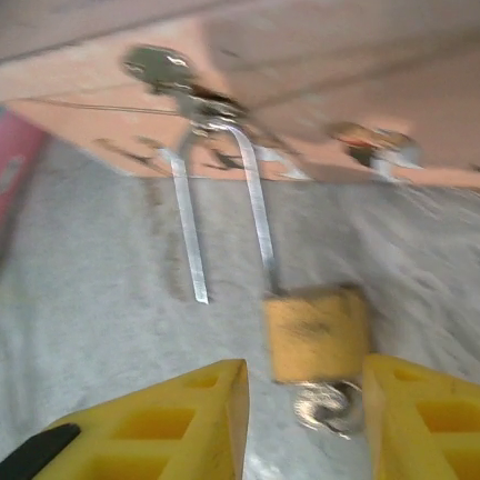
- Is the fingertip distance to the blurred silver key at column 328, row 407 shorter than 0.019 m? Write 1 for yes and 0 for no.
- 0
- How much must you move, and which ways, to put your fingers on the pink box at column 389, row 58? A rough figure will do.
- Right 0.02 m, then up 0.06 m, then forward 0.02 m.
- does the gripper need to shift left to line up with the shackle at column 257, row 202
Write 1 for yes and 0 for no.
- 1
- Range to the shackle at column 257, row 202? A rough figure will do.
- Approximately 0.18 m.
